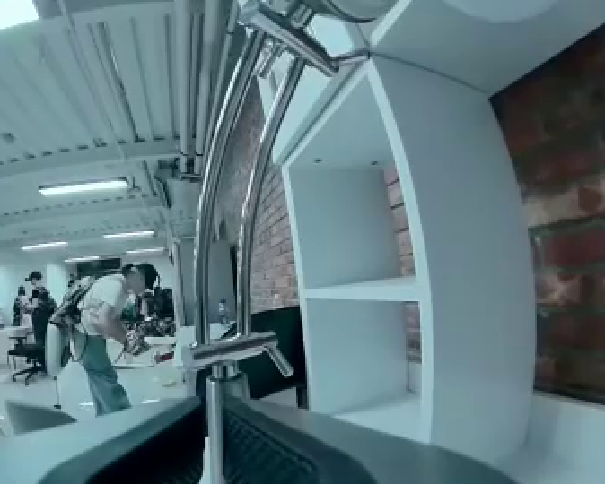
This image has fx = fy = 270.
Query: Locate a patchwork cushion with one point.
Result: I don't see the patchwork cushion anywhere in the frame.
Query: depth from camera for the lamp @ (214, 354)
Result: 123 millimeters.
